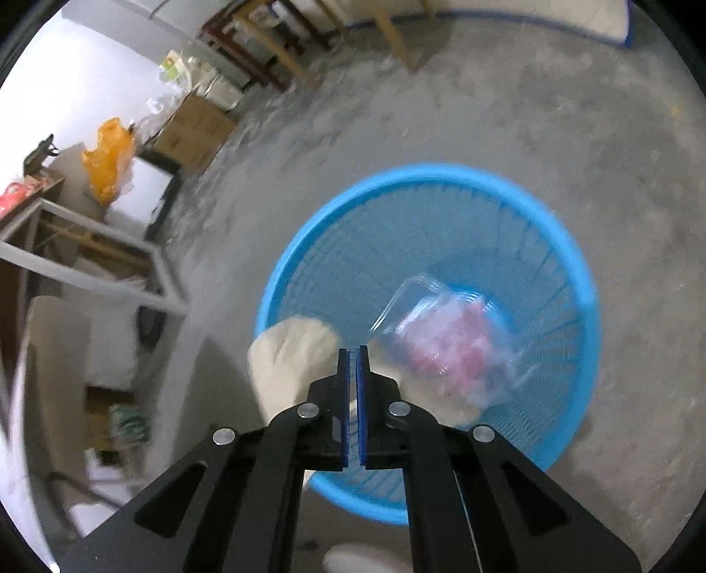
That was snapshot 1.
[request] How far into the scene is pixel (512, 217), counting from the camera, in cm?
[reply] Roughly 15.3 centimetres
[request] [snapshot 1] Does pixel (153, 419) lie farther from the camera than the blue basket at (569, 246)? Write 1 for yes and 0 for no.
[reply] 1
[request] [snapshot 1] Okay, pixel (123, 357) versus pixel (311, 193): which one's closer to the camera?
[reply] Pixel (311, 193)
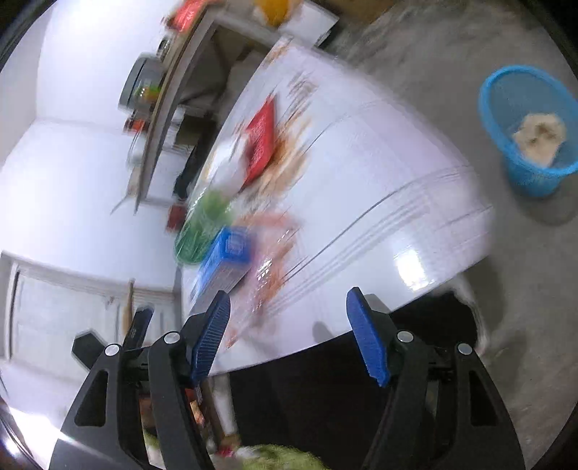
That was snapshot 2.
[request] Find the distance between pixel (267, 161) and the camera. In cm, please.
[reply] Roughly 26.4 centimetres
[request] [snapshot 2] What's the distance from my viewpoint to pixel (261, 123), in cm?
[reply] Roughly 30.1 centimetres
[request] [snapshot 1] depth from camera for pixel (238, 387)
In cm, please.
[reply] Roughly 54.2 centimetres
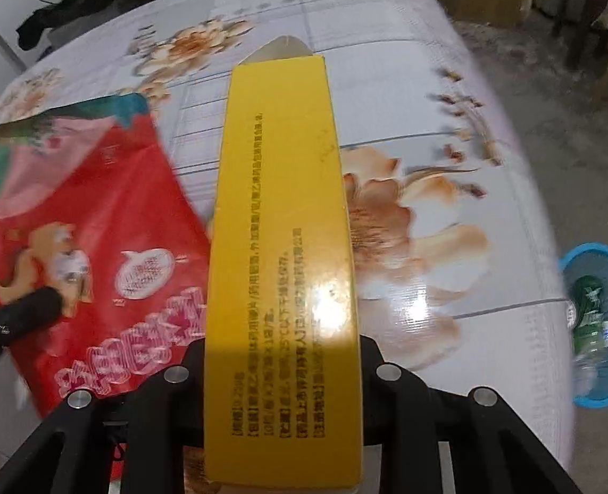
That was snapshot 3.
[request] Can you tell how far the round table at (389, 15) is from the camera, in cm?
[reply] Roughly 22.1 centimetres
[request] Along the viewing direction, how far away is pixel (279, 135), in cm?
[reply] Roughly 8.3 centimetres
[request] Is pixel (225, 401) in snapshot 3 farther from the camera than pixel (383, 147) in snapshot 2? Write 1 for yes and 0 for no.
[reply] 0
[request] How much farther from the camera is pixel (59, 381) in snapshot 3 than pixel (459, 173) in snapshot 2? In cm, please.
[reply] 2.9 centimetres
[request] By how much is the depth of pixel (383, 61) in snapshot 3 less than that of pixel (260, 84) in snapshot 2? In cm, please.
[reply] 18.1 centimetres
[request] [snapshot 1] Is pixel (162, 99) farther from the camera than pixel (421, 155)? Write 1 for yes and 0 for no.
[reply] 1
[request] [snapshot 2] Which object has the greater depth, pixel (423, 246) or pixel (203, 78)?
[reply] Pixel (203, 78)
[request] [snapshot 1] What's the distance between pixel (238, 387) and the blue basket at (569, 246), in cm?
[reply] Roughly 61.6 centimetres
